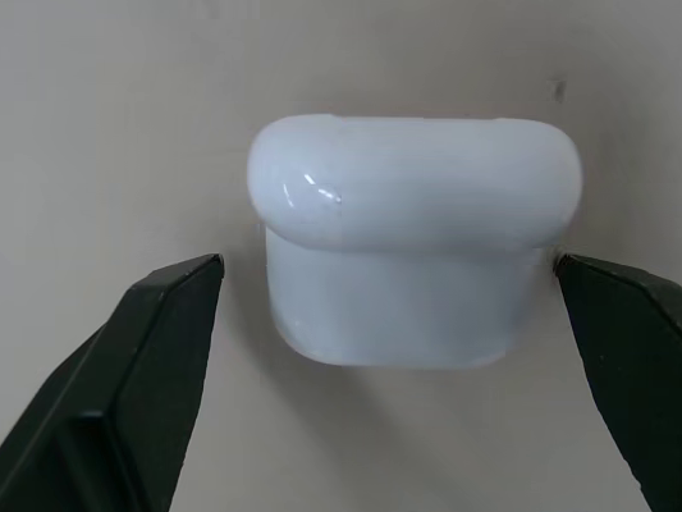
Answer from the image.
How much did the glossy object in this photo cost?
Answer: The photo can't show its price.
Camera-to-point at x=654, y=362 range? In millimeters, please. No need to be exact. Leave out the unit.
Answer: 71
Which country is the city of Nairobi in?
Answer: Kenya
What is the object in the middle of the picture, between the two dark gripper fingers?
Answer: A glossy white rounded case
Distance, the point at x=381, y=282 to the white case at pixel x=411, y=238? In millimeters, please. No need to be exact. Leave out the unit.
Answer: 10
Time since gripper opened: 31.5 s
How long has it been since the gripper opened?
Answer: 31.5 s
What depth would a depth sensor at the camera report for the white case at pixel x=411, y=238? In millimeters, please. No need to be exact. Leave out the unit.
Answer: 77
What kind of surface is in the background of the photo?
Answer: A plain, light grayish surface
